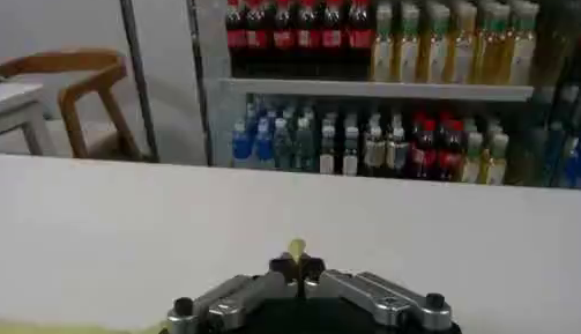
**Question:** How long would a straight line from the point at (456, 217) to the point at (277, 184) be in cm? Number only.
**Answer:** 19.1

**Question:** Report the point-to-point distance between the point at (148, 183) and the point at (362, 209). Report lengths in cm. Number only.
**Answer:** 25.1

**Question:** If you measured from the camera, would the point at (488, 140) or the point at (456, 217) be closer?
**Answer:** point at (456, 217)

